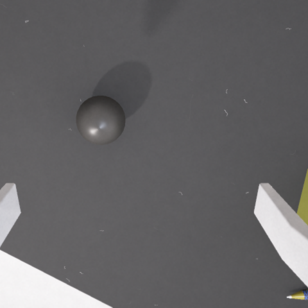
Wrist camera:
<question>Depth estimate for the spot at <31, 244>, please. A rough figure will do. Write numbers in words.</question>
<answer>Twenty-three centimetres.</answer>
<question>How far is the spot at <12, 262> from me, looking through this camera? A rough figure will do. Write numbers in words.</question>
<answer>One hundred twenty centimetres.</answer>
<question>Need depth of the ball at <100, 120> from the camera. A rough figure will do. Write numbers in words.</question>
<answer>Sixteen centimetres.</answer>
